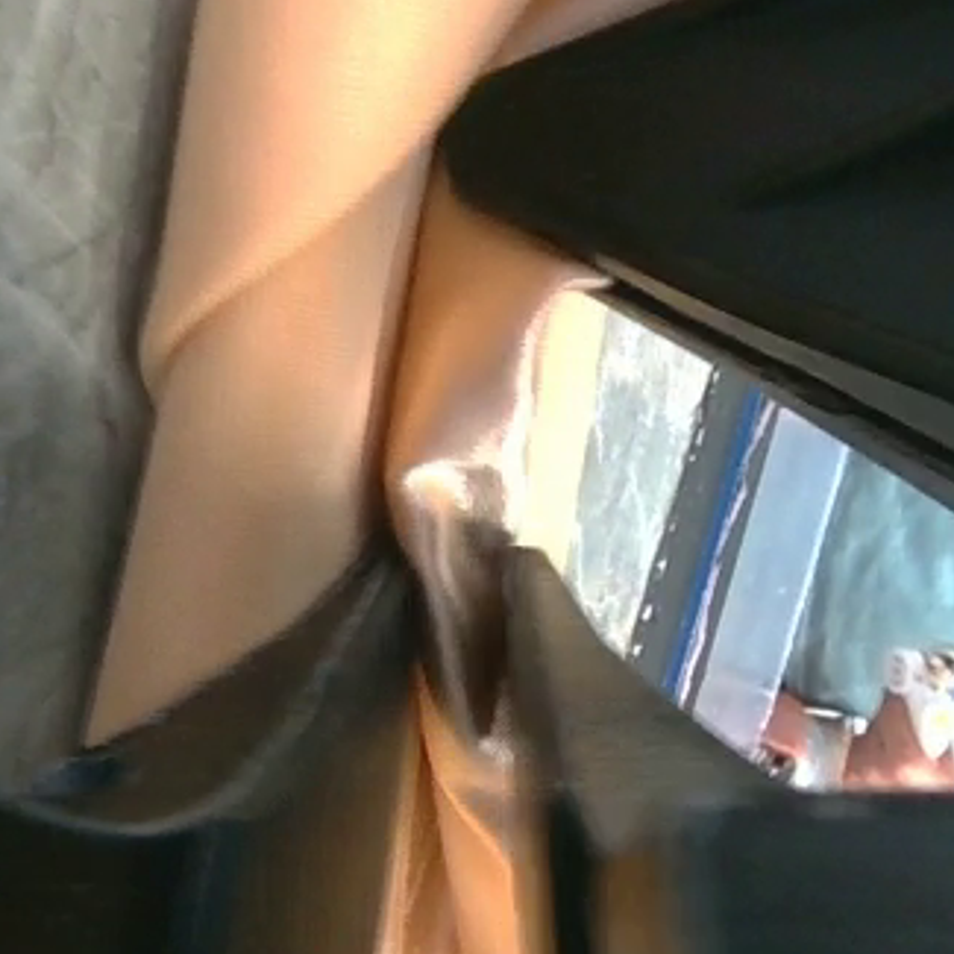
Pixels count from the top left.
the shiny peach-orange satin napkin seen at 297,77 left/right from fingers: 11 millimeters left
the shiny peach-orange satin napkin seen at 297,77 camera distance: 96 millimeters
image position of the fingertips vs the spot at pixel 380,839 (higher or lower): higher
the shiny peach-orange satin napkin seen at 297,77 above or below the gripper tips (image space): above
